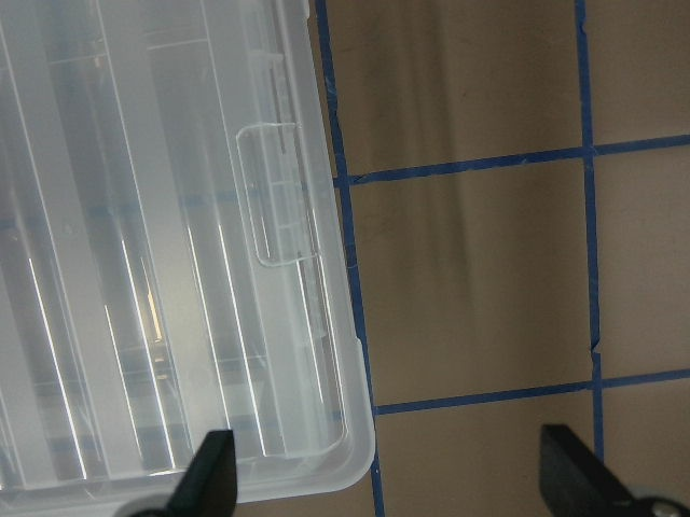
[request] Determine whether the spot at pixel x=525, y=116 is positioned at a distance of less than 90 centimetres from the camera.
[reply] Yes.
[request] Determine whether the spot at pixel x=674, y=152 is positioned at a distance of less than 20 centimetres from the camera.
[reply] No.
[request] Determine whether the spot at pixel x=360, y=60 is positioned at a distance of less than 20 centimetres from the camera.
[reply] No.
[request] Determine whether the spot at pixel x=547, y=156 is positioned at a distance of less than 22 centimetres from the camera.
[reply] No.
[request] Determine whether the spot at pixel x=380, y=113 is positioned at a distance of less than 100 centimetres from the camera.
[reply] Yes.
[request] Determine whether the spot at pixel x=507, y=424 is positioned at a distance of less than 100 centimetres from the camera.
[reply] Yes.
